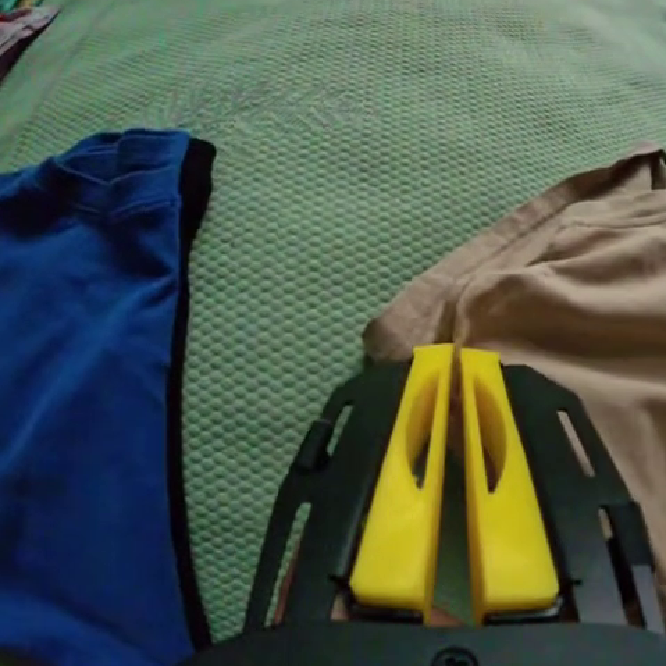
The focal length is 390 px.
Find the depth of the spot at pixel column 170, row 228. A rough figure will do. about 24 cm
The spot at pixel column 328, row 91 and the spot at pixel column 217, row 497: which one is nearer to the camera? the spot at pixel column 217, row 497
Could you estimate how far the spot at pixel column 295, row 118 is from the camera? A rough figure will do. about 30 cm
